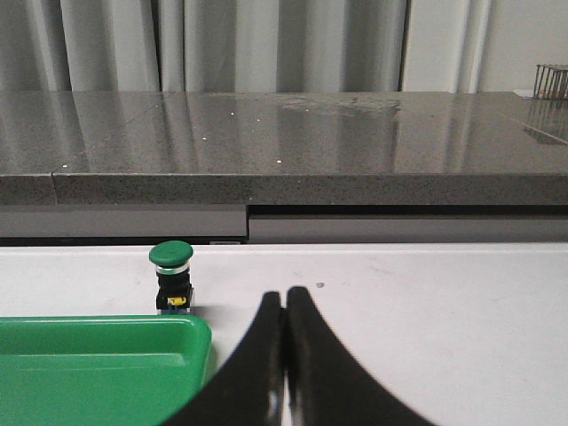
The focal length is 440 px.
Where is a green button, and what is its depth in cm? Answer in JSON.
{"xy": [170, 253], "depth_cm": 39.3}
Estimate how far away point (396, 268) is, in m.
0.516
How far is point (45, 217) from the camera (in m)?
0.553
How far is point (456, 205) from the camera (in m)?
0.557
